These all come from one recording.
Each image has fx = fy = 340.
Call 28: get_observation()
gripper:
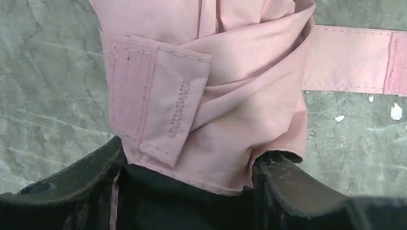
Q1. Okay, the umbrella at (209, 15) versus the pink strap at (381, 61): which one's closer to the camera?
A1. It's the umbrella.

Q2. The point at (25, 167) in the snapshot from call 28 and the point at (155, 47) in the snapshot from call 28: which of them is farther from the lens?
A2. Looks like the point at (25, 167) in the snapshot from call 28.

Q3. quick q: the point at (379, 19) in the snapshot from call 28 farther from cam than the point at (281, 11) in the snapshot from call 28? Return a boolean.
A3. True

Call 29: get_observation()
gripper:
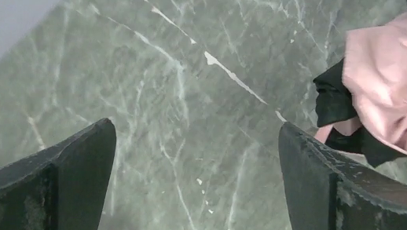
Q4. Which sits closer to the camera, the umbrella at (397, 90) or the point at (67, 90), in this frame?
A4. The umbrella at (397, 90) is in front.

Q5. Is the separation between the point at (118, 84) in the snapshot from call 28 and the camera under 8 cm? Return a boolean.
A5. False

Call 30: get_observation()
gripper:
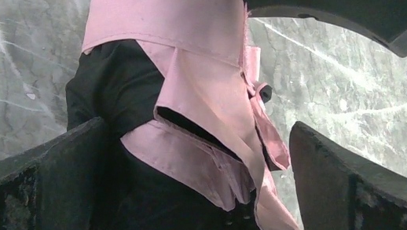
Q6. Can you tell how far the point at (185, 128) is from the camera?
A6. Depth: 12.2 cm.

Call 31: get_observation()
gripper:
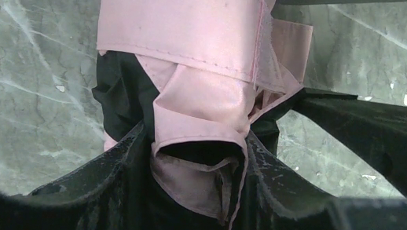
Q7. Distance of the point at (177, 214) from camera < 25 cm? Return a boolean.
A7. True

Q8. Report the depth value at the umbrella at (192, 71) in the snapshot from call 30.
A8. Somewhere near 12.1 cm.

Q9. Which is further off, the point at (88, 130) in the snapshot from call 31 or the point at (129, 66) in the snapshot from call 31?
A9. The point at (88, 130) in the snapshot from call 31 is the farther one.

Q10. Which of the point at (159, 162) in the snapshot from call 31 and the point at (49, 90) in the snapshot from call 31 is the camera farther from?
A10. The point at (49, 90) in the snapshot from call 31, by depth.

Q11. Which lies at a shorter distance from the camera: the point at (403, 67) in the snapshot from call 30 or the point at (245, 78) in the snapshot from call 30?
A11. The point at (245, 78) in the snapshot from call 30, by the look of it.

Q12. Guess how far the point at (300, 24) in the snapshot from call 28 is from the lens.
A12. Its depth is about 9.9 cm.

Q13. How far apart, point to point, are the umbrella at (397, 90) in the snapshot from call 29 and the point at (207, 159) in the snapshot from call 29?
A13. Roughly 18.2 cm in a straight line.

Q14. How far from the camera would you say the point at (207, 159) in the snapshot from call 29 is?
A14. About 34.3 cm from the camera.

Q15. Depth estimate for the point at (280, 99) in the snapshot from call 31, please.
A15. Approximately 13.7 cm.

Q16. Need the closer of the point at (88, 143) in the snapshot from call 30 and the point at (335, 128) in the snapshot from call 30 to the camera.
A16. It looks like the point at (88, 143) in the snapshot from call 30 is nearer.

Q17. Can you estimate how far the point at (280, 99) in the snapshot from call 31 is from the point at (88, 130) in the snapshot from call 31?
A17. Roughly 9.0 cm.

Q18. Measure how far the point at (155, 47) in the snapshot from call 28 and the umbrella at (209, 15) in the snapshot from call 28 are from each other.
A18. 1.7 cm

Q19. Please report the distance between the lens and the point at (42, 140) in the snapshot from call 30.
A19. The camera is 15.7 cm from the point at (42, 140) in the snapshot from call 30.

